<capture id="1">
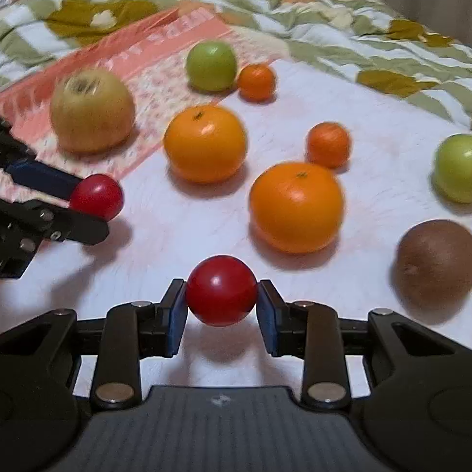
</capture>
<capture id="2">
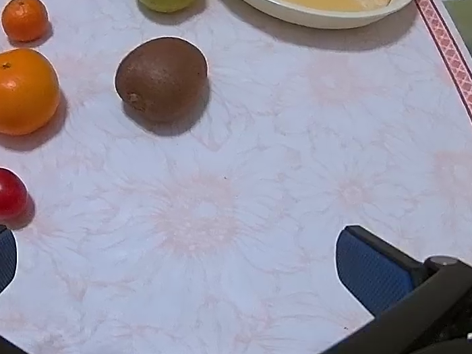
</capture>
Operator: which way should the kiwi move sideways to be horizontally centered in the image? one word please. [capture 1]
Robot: left
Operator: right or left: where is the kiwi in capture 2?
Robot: left
